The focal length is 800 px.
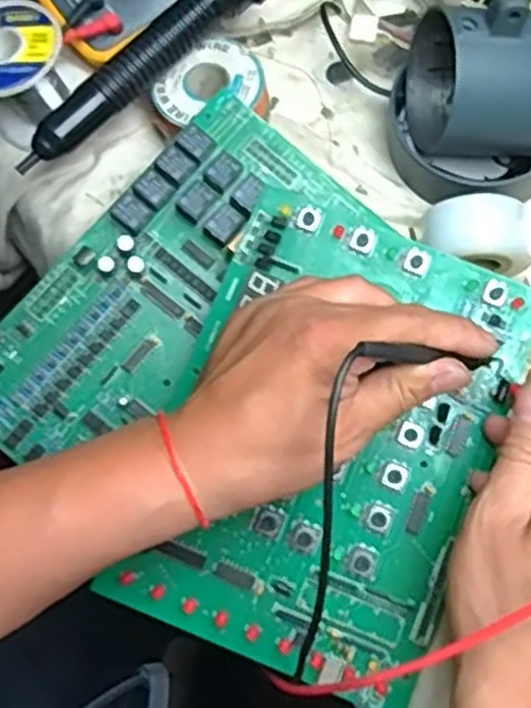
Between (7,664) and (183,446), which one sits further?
(7,664)

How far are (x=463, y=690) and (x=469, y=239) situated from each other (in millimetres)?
218

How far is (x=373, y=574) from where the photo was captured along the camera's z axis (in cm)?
39.7

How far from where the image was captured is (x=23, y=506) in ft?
1.099

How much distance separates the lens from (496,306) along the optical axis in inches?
15.84

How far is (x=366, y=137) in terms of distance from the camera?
495mm

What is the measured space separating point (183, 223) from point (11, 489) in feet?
0.570

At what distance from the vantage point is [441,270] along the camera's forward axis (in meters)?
0.407

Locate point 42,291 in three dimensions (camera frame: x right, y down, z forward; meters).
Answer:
(-0.118, -0.035, 0.437)

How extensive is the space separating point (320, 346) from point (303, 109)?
0.231 m

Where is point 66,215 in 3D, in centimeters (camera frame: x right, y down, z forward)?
(-12.0, -8.5, 49.1)

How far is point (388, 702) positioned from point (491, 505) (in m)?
0.120

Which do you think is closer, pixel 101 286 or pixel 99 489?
pixel 99 489

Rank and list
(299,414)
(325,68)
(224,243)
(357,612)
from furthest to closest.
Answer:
1. (325,68)
2. (224,243)
3. (357,612)
4. (299,414)

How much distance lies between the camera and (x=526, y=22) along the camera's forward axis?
387 millimetres

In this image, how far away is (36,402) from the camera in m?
0.433

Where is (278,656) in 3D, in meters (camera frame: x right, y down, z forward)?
(0.007, 0.141, 0.396)

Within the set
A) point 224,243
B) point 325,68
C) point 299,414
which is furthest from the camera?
point 325,68

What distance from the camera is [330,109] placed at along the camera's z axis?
499mm

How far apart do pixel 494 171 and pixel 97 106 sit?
9.26 inches

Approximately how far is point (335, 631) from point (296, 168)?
24.8cm

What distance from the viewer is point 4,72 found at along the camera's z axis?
451mm

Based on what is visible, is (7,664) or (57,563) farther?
(7,664)
